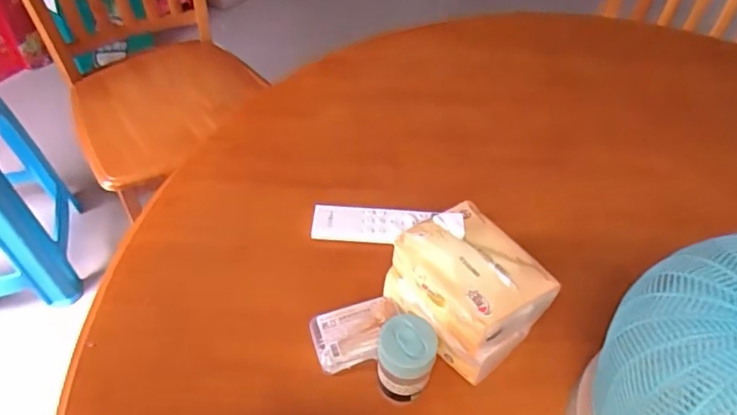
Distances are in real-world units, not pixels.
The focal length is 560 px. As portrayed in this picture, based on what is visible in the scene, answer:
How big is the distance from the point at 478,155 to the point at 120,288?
44.4 centimetres

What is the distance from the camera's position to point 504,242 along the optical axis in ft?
1.702

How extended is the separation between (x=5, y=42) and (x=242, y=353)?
6.022 ft

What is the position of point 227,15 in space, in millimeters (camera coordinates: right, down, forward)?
(-566, -771, 2248)

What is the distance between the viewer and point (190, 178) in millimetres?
689

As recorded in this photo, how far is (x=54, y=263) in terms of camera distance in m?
1.310

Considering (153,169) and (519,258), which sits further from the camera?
(153,169)

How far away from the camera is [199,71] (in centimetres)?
130.0

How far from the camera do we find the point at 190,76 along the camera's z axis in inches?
50.79

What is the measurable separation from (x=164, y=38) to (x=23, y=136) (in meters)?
0.418

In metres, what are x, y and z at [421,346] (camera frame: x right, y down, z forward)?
(0.043, 0.113, 0.456)

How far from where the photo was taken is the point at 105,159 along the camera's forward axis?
110.6 cm

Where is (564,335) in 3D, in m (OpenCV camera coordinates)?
(0.199, 0.130, 0.565)

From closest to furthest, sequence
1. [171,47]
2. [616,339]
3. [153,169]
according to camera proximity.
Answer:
[616,339] → [153,169] → [171,47]

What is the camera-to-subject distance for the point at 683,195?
0.696 meters

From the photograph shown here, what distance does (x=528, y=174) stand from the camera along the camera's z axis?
2.306 feet

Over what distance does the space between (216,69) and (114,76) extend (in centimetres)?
24.7

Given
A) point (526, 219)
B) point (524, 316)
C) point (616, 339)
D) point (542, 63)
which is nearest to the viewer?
point (616, 339)

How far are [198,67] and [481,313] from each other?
106.7 cm

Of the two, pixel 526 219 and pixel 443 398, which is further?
pixel 526 219

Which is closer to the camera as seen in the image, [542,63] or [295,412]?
[295,412]

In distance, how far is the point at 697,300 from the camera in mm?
368

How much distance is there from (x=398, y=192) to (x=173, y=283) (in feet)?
0.899
